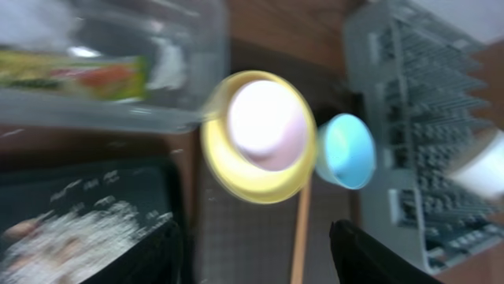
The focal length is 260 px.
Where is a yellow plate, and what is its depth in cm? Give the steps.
Pixel: (263, 186)
Endpoints: (259, 71), (259, 203)
Apparent size = 203 - 71 = 132 px
Real size ≈ 18.4 cm
Depth = focal length * real size / apparent size = 260 * 18.4 / 132 = 36.2 cm
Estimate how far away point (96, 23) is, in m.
0.273
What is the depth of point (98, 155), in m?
0.266
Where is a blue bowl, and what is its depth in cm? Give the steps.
Pixel: (345, 166)
Endpoints: (344, 186), (349, 114)
Apparent size = sqrt((349 - 344)^2 + (186 - 114)^2) = 72 px
Real size ≈ 12.1 cm
Depth = focal length * real size / apparent size = 260 * 12.1 / 72 = 43.7 cm
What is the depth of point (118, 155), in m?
0.276
